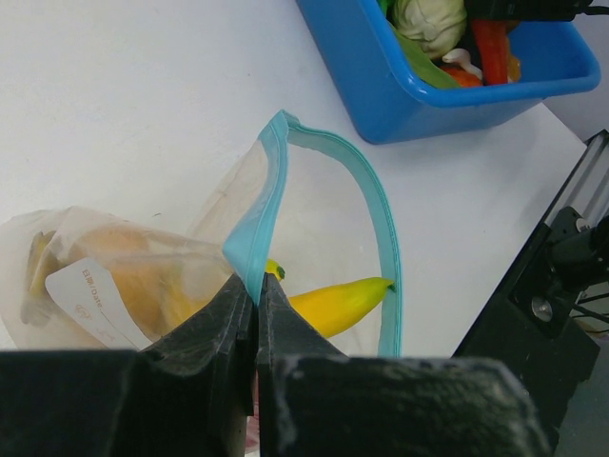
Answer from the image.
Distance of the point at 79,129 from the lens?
About 38.0cm

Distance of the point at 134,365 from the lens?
About 3.5cm

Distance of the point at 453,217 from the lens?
About 51.5cm

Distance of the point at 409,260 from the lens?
About 46.5cm

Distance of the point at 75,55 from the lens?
About 40.9cm

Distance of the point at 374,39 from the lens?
About 41.8cm

